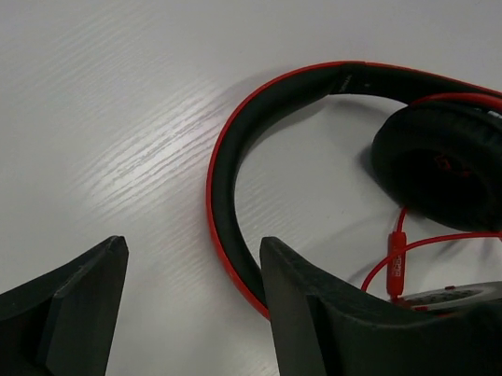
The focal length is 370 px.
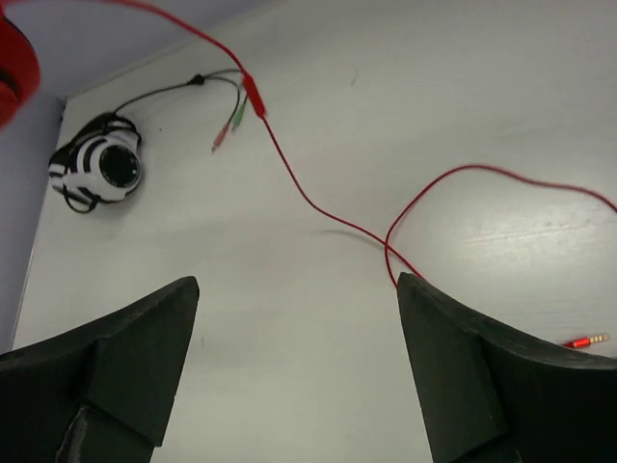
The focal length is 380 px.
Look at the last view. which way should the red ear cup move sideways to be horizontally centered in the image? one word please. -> right
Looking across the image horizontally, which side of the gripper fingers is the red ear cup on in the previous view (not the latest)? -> right
